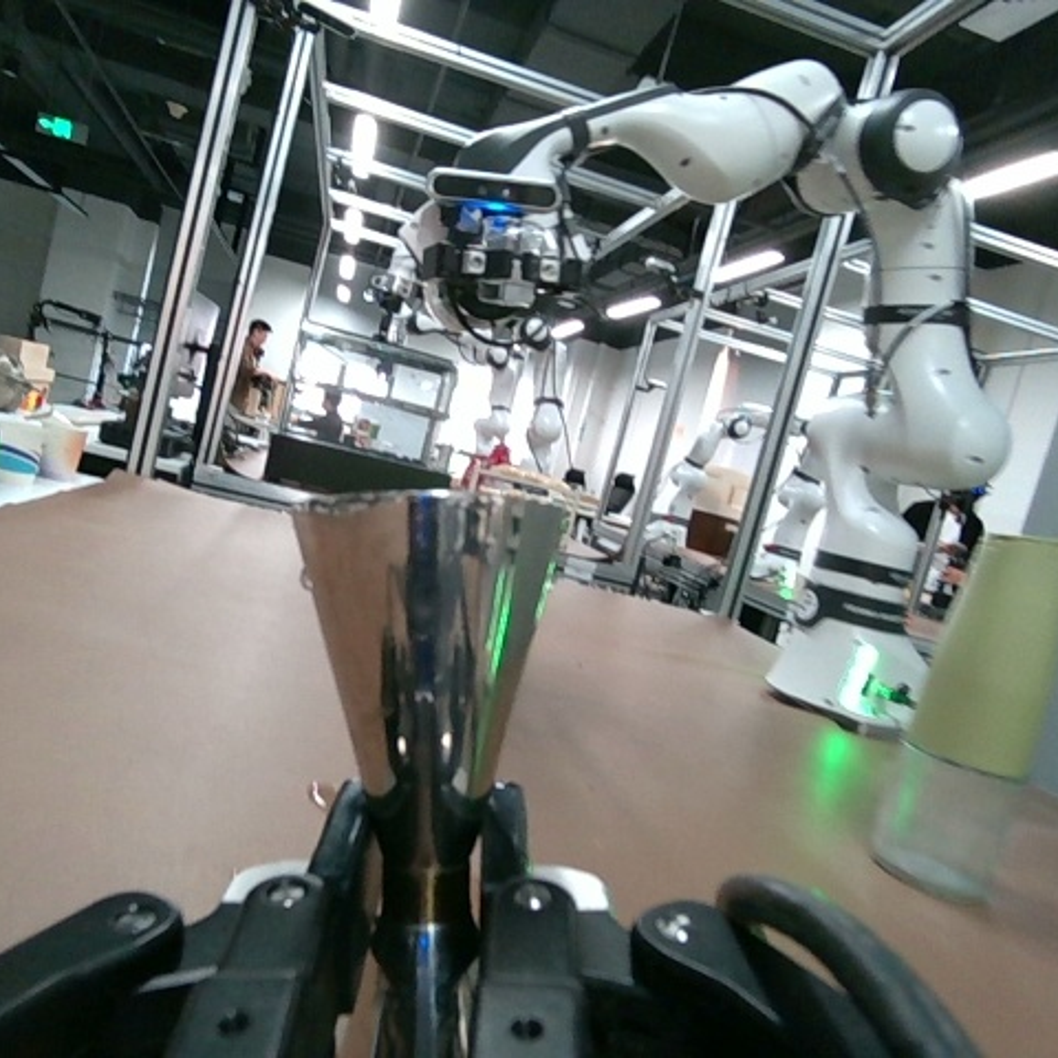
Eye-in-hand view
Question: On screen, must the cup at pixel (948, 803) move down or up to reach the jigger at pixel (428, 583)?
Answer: Up

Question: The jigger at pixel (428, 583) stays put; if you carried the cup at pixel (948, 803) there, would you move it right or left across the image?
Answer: Left

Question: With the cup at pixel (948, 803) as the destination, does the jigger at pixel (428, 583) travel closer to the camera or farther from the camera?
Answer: Farther

